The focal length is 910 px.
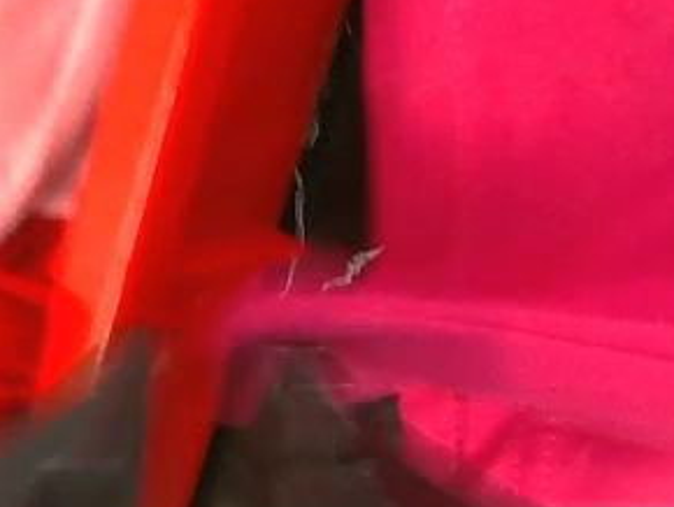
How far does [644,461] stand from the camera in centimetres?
16.8

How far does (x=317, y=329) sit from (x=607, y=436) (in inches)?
2.21

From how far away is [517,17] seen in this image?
7.01 inches

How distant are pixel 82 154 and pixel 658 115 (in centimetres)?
10.1

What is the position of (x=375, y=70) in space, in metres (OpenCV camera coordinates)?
(0.008, -0.040, 0.200)

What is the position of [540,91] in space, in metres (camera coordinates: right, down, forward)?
(0.038, -0.031, 0.177)

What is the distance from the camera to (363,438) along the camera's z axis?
9.9cm

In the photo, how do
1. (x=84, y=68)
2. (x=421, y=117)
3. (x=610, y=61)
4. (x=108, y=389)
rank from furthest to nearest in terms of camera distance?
(x=421, y=117), (x=610, y=61), (x=84, y=68), (x=108, y=389)

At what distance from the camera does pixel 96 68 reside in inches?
5.83

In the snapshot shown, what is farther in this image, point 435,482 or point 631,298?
point 631,298

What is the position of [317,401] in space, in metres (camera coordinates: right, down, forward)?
(-0.003, 0.018, 0.111)

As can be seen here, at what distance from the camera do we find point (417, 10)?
0.625ft

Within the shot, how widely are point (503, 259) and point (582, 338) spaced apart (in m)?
0.03

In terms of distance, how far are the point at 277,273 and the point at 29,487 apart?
0.419ft

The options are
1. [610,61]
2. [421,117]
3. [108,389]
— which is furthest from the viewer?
[421,117]

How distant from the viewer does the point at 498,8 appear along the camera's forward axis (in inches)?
7.07

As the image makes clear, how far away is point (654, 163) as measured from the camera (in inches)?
6.62

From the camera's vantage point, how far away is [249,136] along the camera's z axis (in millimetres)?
181

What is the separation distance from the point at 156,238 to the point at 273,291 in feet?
0.18

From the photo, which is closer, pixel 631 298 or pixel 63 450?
pixel 63 450

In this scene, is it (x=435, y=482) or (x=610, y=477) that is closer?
(x=435, y=482)

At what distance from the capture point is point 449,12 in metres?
0.18

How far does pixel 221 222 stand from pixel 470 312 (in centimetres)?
5.1
